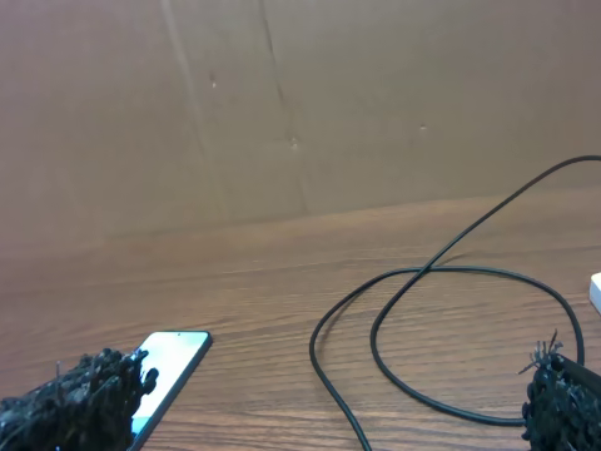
How far should you strafe to line up with the phone?
(A) right by 16.4 centimetres
(B) left by 16.4 centimetres
(B) left by 16.4 centimetres
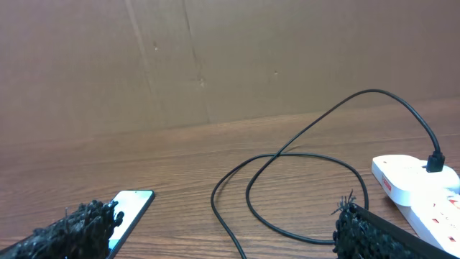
How far should you strafe to line up with the phone?
(A) left by 16.4 centimetres
(B) right by 16.4 centimetres
(A) left by 16.4 centimetres
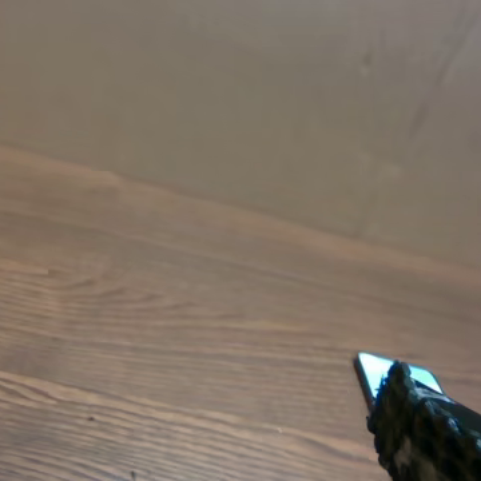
How far should you strafe to line up with the phone @ (373, 365)?
(A) right by 17.7 centimetres
(B) left by 17.7 centimetres
(A) right by 17.7 centimetres
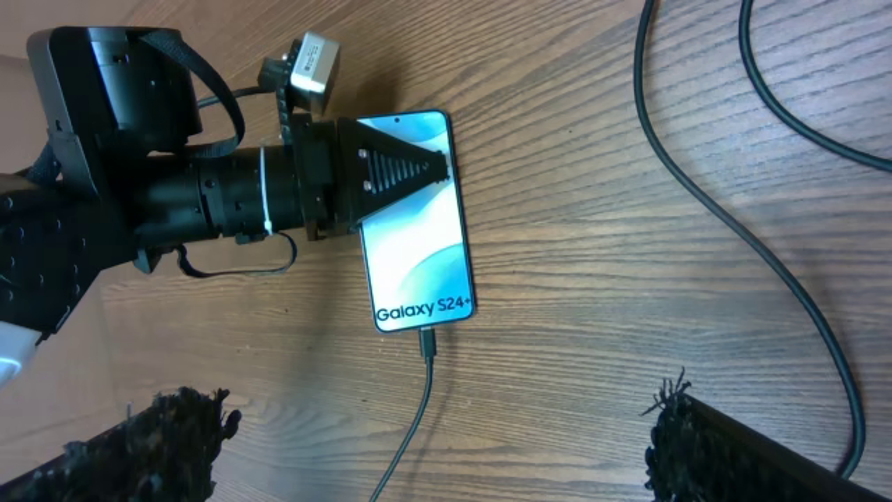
How far should you strafe to line up with the phone?
(A) right by 2.1 centimetres
(B) left by 2.1 centimetres
(B) left by 2.1 centimetres
